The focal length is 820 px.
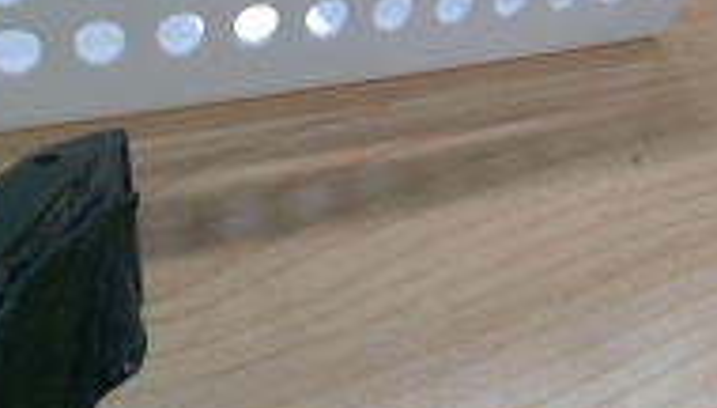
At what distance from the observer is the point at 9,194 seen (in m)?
0.079

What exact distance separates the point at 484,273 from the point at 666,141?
0.066 m

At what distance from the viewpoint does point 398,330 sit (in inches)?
5.74

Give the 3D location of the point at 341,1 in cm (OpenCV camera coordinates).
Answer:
(-0.3, -4.2, 16.6)

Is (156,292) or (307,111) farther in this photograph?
(307,111)

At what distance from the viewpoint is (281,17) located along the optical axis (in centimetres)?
16.4

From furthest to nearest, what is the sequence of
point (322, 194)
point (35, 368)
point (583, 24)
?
point (583, 24) > point (322, 194) > point (35, 368)

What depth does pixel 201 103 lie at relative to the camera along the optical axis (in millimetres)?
176

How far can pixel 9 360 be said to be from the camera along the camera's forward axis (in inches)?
2.62

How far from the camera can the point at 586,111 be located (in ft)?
0.639

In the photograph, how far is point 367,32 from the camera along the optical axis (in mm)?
176

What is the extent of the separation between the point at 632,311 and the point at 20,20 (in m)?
0.124

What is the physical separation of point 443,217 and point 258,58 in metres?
0.051

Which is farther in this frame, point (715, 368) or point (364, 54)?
point (364, 54)

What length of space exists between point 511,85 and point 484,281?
0.061 metres

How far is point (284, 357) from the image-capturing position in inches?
5.47

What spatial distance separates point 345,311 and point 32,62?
0.074 meters

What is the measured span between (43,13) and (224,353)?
0.067 meters

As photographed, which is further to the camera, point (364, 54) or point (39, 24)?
point (364, 54)

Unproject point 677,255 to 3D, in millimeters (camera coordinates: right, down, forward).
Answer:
(66, 10, 167)

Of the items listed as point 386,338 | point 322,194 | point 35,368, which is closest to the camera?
point 35,368

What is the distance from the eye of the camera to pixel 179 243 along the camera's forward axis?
152 mm

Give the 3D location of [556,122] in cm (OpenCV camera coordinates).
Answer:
(4.7, -1.9, 19.0)
